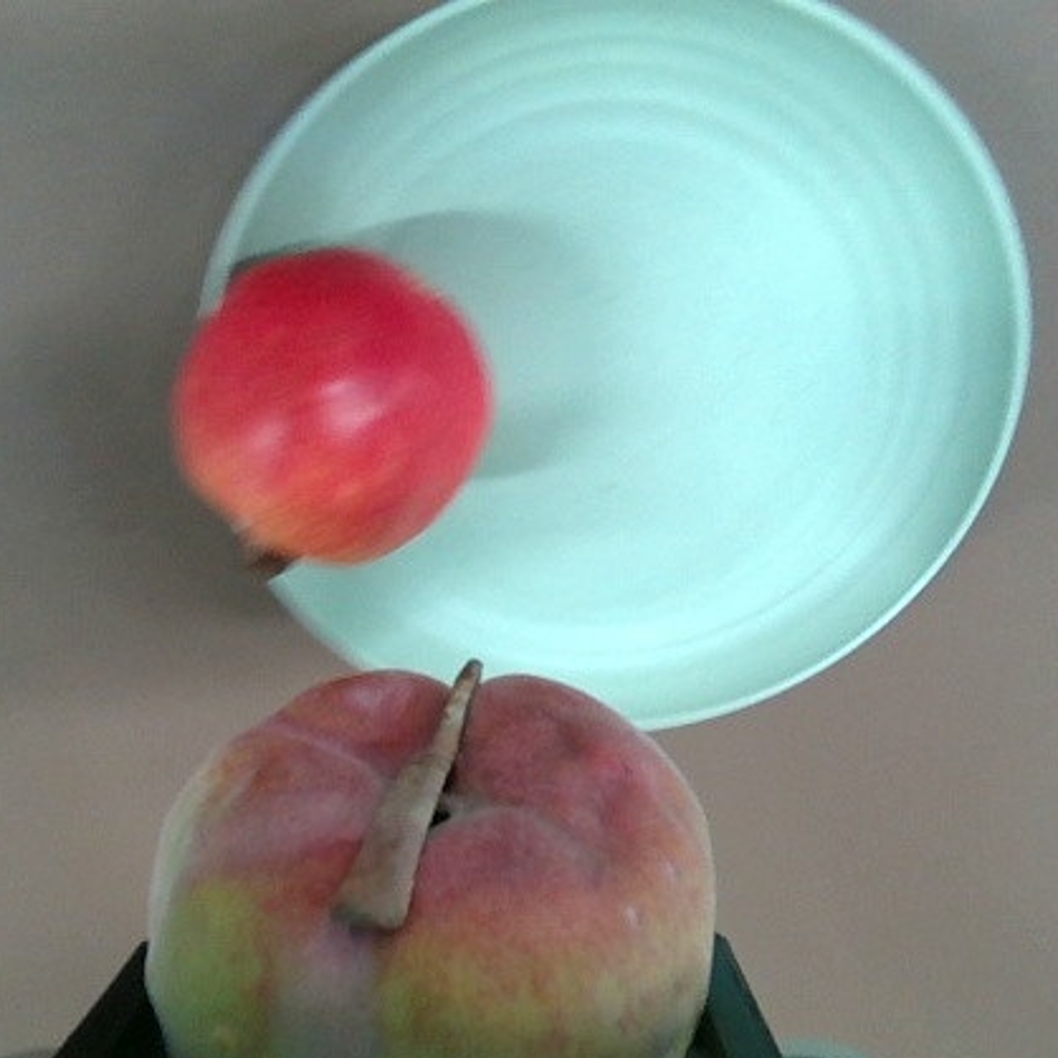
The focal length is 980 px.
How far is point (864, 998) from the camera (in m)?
0.475
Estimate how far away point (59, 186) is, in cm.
26.3
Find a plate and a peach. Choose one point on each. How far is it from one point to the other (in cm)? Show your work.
Plate: at (722, 239), depth: about 26.1 cm
Peach: at (434, 899), depth: about 11.8 cm
Difference in the image plane: about 15.0 cm
Depth difference = 26.1 - 11.8 = 14.3 cm
Distance = sqrt(difference in the image plane^2 + depth difference^2) = sqrt(15.0^2 + 14.3^2) = 20.7 cm
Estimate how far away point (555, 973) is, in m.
0.114
